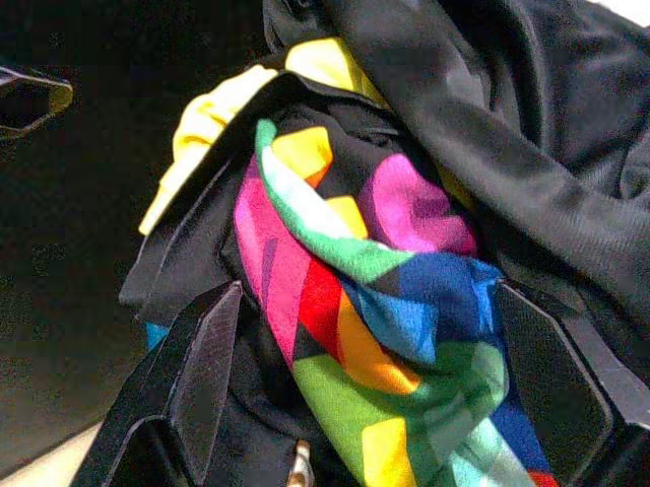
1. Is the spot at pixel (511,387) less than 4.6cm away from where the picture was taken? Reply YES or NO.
NO
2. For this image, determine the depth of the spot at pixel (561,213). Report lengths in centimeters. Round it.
11cm
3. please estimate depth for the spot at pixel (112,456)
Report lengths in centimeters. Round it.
6cm
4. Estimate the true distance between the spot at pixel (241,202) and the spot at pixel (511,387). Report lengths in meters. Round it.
0.09m
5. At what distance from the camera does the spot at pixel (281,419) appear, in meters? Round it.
0.12m
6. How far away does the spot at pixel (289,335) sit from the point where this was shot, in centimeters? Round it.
11cm
